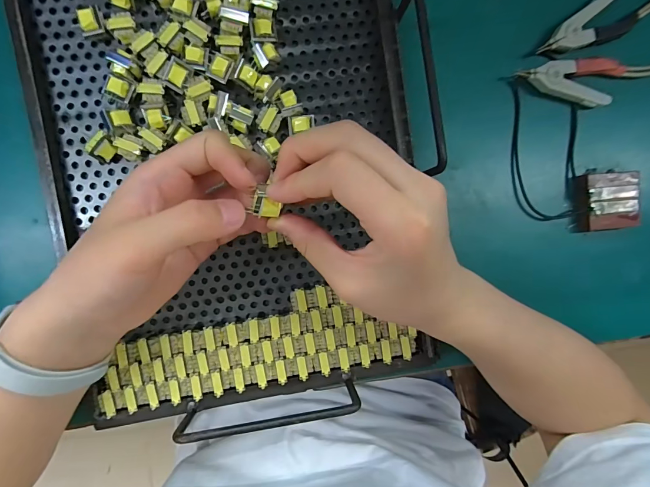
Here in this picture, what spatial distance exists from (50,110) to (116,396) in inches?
8.71

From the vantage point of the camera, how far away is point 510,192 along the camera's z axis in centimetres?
30.6

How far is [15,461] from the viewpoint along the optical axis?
0.717 feet

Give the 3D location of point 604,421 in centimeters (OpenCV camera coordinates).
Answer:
(20.9, 13.4, 26.3)

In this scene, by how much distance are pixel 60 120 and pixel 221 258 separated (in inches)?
6.22

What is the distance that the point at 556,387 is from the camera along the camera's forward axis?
0.826 feet

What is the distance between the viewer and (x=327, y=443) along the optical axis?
36.2 centimetres

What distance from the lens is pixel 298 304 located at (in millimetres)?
268

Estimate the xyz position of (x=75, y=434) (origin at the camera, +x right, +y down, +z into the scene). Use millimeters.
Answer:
(-789, 604, 1062)

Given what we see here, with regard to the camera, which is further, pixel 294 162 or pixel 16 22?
pixel 16 22

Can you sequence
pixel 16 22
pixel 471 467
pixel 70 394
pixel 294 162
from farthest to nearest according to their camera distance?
1. pixel 471 467
2. pixel 16 22
3. pixel 70 394
4. pixel 294 162

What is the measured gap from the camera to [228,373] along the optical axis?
0.264 m

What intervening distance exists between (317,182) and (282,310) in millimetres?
152

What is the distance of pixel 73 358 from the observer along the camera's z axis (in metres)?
0.195

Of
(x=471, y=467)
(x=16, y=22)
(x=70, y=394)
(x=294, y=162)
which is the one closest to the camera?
(x=294, y=162)

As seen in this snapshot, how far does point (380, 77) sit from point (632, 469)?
1.090 feet

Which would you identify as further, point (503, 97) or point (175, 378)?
point (503, 97)

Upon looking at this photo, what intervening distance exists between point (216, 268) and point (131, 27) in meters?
0.184

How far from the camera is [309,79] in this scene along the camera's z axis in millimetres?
280

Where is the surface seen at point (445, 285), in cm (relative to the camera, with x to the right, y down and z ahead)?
(6.4, 2.3, 18.7)

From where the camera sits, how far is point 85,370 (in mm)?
206

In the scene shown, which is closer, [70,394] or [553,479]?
[70,394]

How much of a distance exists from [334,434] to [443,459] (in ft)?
0.405
